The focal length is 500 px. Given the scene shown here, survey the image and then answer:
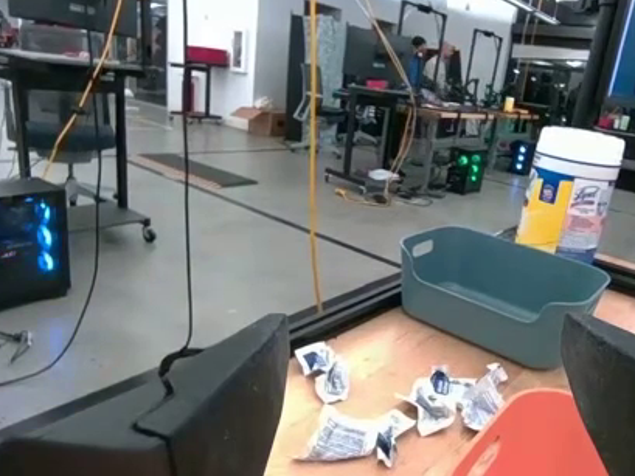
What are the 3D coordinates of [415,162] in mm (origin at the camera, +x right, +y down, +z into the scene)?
(897, -690, 4508)

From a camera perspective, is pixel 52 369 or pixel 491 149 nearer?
pixel 52 369

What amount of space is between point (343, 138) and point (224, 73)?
1.648 m

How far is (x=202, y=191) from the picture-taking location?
385.3cm

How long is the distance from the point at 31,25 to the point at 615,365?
2990 mm

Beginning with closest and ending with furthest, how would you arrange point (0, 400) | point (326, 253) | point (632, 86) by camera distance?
1. point (632, 86)
2. point (0, 400)
3. point (326, 253)

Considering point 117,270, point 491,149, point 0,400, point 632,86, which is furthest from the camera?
point 491,149

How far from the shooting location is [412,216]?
3.771 m

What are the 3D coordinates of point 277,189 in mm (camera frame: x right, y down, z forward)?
(-302, -377, 4025)

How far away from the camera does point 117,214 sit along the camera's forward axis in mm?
2907

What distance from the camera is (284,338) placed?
0.346 ft

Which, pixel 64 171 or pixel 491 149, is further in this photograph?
pixel 491 149

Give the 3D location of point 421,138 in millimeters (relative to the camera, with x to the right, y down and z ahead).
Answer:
(931, -881, 4400)

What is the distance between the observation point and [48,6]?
7.746 ft

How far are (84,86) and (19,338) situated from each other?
1.241 metres

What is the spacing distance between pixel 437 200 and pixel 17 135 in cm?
300.7

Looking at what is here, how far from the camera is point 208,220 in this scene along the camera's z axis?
3276 millimetres

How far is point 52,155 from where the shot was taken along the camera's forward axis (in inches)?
101.55

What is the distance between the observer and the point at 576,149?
21.95 inches

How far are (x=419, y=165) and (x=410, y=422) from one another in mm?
4270

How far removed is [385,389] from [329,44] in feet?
13.836

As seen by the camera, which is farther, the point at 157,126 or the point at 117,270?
the point at 157,126

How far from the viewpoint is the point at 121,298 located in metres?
2.288
